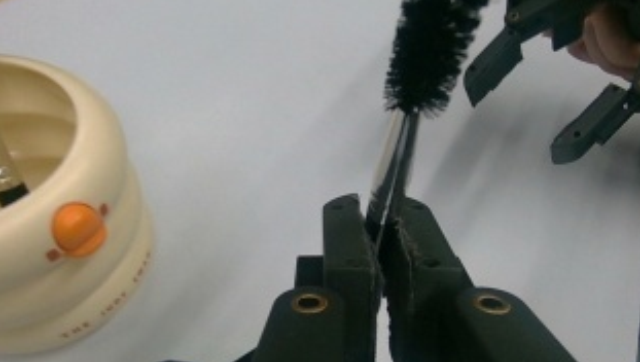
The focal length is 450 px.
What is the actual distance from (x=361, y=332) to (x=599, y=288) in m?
0.271

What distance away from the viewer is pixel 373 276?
0.081 metres

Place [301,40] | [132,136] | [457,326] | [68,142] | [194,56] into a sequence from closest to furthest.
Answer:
[457,326] < [68,142] < [132,136] < [194,56] < [301,40]

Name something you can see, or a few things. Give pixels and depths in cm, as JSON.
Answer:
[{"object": "black brush", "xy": [433, 27], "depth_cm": 8.1}]

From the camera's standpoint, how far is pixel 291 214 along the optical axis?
27.7 centimetres

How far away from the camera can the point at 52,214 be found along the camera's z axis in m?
0.151

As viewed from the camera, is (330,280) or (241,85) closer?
(330,280)

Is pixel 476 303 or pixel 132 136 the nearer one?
pixel 476 303

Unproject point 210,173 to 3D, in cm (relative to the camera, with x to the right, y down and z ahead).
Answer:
(-6.9, -0.4, 28.7)

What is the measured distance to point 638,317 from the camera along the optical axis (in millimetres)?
265

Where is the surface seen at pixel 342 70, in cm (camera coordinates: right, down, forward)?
(1.9, -8.8, 36.5)

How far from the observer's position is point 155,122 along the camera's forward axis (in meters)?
0.304

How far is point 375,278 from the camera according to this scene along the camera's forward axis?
8.2 centimetres

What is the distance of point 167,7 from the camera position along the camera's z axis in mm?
379

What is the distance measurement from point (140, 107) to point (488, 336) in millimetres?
296

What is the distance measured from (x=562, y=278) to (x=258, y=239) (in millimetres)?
197

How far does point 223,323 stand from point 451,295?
179 mm

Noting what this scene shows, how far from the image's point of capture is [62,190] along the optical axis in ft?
0.505
